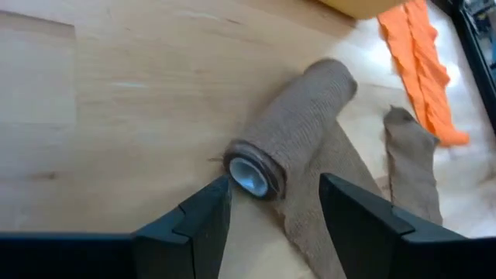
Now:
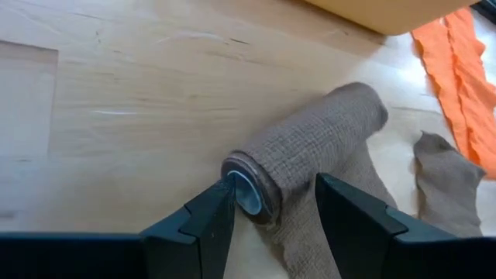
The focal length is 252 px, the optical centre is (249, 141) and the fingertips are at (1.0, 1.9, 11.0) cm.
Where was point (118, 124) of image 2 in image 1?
[135, 96]
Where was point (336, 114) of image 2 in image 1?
[317, 92]
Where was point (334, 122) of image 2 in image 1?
[315, 99]
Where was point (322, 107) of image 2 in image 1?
[304, 87]
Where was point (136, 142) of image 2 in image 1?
[152, 112]
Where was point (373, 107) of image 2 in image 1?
[345, 81]
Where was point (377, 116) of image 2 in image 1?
[349, 89]
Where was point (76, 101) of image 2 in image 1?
[96, 74]
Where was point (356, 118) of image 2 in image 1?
[332, 93]
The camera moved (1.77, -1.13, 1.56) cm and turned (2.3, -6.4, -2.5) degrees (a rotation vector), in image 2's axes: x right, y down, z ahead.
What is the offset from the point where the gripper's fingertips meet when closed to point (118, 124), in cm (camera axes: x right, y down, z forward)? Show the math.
Same point in image 1: (135, 96)
Lens distortion: small
Without the rotation = (135, 96) rotated by (-2.3, 6.4, 2.5) degrees = (170, 104)
Disparity in x = 170 - 118 = 52 px
Pixels from centre = 170 - 249 = -79 px
Depth = (focal length * move right - pixels from centre * move ahead) / disparity = (252 * 1.77 - (-79) * 1.56) / 52 = (446.04 - (-123.24)) / 52 = 569.28 / 52 = 10.9 cm
Right of the camera = (x - centre x) * depth / focal length = (118 - 249) * 10.9 / 252 = -5.7 cm
Down from the camera = (y - centre y) * depth / focal length = (124 - 141) * 10.9 / 252 = -0.7 cm
Offset = (right, down, depth) - fingertips = (-5.7, -0.7, 10.9) - (1.0, 1.9, 11.0) = (-6.7, -2.6, -0.1) cm
Would the fingertips close on that exact spot? no
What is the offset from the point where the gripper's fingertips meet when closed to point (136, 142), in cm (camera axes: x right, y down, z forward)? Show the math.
Same point in image 1: (152, 112)
Lens distortion: small
Without the rotation = (152, 112) rotated by (-2.3, 6.4, 2.5) degrees = (184, 120)
Disparity in x = 184 - 136 = 48 px
Pixels from centre = 184 - 249 = -65 px
Depth = (focal length * move right - pixels from centre * move ahead) / disparity = (252 * 1.77 - (-65) * 1.56) / 48 = (446.04 - (-101.4)) / 48 = 547.44 / 48 = 11.4 cm
Right of the camera = (x - centre x) * depth / focal length = (136 - 249) * 11.4 / 252 = -5.1 cm
Down from the camera = (y - centre y) * depth / focal length = (142 - 141) * 11.4 / 252 = 0.0 cm
Offset = (right, down, depth) - fingertips = (-5.1, 0.0, 11.4) - (1.0, 1.9, 11.0) = (-6.1, -1.9, 0.4) cm
Would the fingertips close on that exact spot? no
